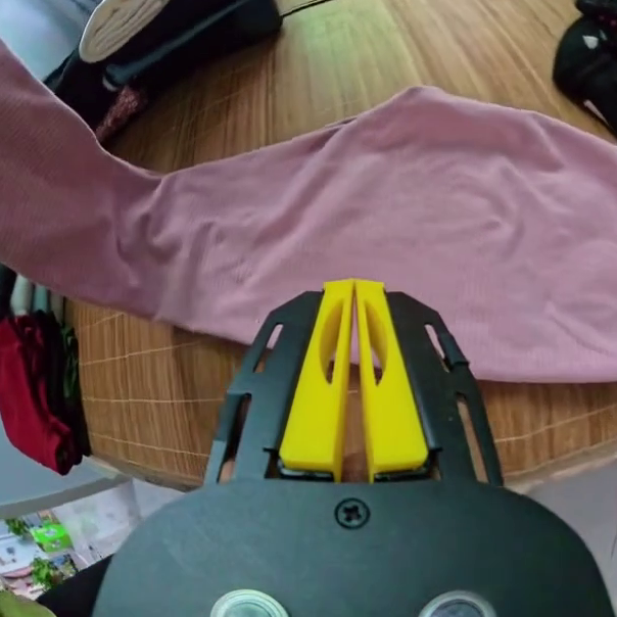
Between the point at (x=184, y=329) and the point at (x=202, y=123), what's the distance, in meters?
approx 0.362 meters

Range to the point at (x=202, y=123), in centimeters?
Approximately 44.2 centimeters.

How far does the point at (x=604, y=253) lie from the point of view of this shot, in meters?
It's roughly 0.179 meters from the lens.

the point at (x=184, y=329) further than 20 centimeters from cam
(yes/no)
yes

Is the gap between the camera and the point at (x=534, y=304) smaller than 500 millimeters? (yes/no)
yes

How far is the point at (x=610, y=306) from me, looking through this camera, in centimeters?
17.5 centimeters, roughly.

